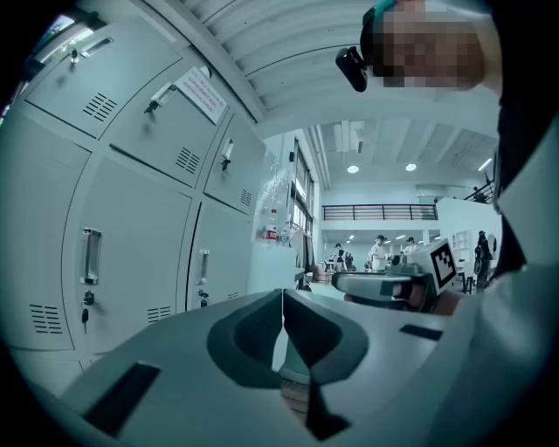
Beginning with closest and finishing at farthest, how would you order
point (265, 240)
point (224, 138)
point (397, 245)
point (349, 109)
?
point (224, 138), point (265, 240), point (349, 109), point (397, 245)

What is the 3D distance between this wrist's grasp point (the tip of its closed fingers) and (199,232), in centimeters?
36.9

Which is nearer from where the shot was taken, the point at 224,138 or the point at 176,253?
the point at 176,253

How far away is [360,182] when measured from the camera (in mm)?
5686

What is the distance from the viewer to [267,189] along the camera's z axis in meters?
0.855

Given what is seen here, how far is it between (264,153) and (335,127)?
4818 millimetres

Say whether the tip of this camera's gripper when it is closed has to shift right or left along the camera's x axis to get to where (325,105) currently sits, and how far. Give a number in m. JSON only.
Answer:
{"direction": "right", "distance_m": 0.470}

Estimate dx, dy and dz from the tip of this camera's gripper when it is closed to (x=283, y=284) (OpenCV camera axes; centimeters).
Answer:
(1.3, 33.8, 70.7)

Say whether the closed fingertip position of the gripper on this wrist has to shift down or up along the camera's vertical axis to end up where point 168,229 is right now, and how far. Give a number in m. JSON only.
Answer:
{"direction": "up", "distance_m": 0.041}

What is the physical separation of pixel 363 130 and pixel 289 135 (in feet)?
10.738

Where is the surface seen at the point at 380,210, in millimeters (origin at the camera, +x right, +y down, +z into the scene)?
(4428, -601, 5009)

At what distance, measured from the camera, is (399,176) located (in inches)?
187.71

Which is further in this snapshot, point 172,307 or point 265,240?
point 265,240

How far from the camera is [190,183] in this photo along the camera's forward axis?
34.5 centimetres

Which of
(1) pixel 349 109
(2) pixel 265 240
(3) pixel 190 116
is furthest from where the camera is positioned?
(1) pixel 349 109

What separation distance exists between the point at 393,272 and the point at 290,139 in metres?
3.064

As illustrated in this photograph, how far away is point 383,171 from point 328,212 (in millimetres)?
3353

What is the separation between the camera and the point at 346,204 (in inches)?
216.10

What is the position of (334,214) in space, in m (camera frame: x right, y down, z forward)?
(2.311, -0.432, 5.421)

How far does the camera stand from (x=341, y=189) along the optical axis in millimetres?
5811

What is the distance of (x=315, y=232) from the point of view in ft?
16.192

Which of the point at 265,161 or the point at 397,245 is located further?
the point at 397,245

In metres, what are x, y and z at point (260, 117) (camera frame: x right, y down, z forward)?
(-0.238, -1.306, 1.339)

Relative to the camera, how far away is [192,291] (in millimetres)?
330

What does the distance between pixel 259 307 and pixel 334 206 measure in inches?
234.15

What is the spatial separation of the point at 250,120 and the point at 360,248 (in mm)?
5728

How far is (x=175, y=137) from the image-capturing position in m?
0.278
